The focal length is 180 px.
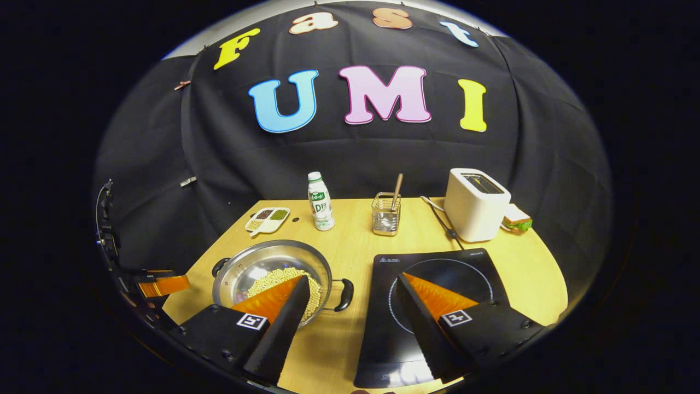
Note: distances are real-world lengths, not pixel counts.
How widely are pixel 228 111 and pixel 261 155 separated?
332 millimetres

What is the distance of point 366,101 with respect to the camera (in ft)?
2.042

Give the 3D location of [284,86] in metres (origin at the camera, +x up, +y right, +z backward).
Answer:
(0.579, -0.294, -0.580)

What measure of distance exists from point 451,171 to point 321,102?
1.964 feet

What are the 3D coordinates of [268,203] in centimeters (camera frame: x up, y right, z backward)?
(-1.1, -40.5, -79.8)

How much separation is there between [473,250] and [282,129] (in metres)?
0.855

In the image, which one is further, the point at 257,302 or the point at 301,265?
the point at 301,265

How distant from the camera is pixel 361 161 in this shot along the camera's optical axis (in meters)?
0.769

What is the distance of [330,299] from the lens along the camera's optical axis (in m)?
0.322

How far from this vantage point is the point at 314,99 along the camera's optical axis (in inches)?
24.46

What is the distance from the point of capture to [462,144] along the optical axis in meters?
0.666

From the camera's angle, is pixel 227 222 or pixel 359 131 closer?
pixel 359 131

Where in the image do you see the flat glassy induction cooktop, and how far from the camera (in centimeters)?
(454, 271), 28.7 centimeters

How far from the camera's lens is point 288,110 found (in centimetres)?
64.4

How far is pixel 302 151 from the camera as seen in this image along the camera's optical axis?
76.2 cm

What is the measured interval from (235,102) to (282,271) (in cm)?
85.0

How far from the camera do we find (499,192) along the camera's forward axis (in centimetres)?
35.1
